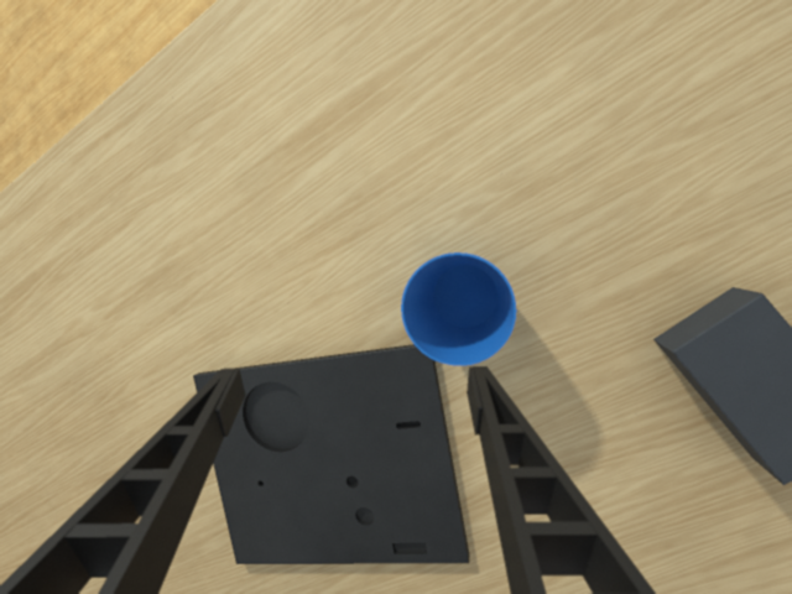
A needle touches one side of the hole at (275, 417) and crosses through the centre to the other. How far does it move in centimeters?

5

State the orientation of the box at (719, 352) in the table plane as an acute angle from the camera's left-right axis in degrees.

50

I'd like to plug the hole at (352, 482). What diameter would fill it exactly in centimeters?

1

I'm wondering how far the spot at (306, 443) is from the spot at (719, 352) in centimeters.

26

